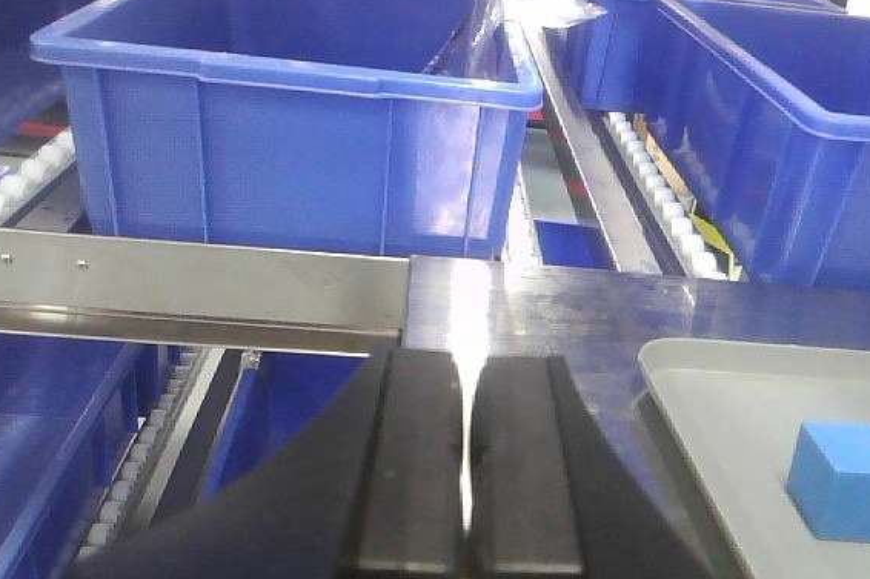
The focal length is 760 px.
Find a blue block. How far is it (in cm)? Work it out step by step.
Position in the image: (852, 481)
Opposite edges: (849, 539), (856, 424)
Apparent span = sqrt((856 - 849)**2 + (539 - 424)**2) = 115 px
Real span ~ 4.7 cm
Distance = focal length * real span / apparent span = 760 * 4.7 / 115 = 31.1 cm
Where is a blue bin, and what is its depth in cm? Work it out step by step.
Position in the image: (254, 102)
Opposite edges: (66, 81), (528, 114)
Apparent span = sqrt((528 - 66)**2 + (114 - 81)**2) = 463 px
Real span ~ 31.9 cm
Distance = focal length * real span / apparent span = 760 * 31.9 / 463 = 52.4 cm
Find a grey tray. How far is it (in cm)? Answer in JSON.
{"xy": [733, 398], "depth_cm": 41.6}
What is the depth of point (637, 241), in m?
0.659
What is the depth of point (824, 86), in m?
0.982
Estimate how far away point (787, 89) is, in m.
0.605
